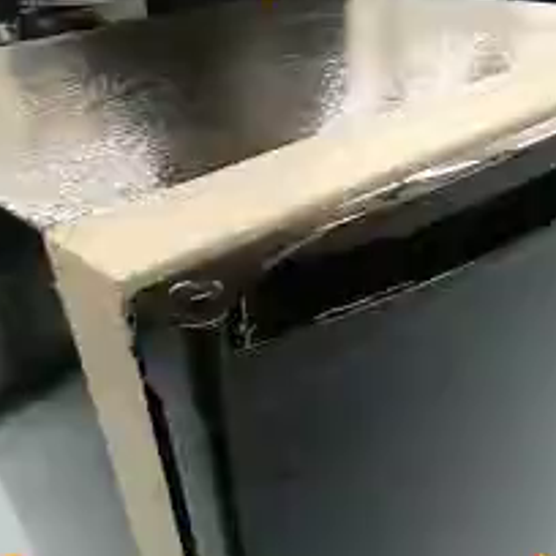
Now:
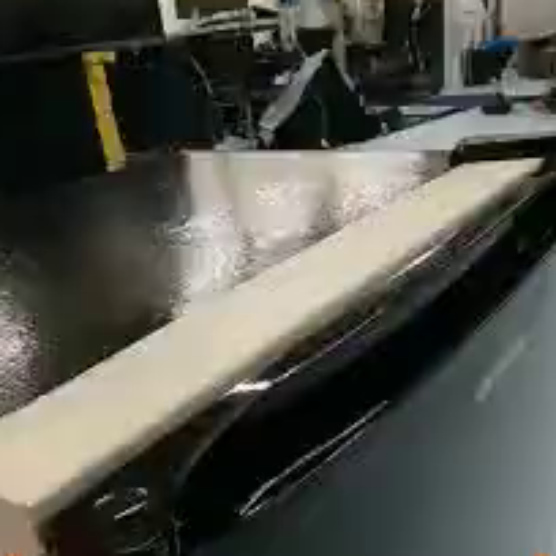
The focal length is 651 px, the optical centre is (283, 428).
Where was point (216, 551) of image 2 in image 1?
[276, 351]
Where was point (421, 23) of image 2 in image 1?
out of view
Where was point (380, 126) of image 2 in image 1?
out of view
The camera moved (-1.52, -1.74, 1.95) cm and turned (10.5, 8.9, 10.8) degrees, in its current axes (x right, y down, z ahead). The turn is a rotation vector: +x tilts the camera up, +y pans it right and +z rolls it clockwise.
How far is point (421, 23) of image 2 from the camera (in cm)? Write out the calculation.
Same point in image 1: out of view, so can't triangulate
Depth ≈ 859.4 cm
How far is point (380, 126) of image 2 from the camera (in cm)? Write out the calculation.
Same point in image 1: out of view, so can't triangulate
Depth ≈ 582.5 cm
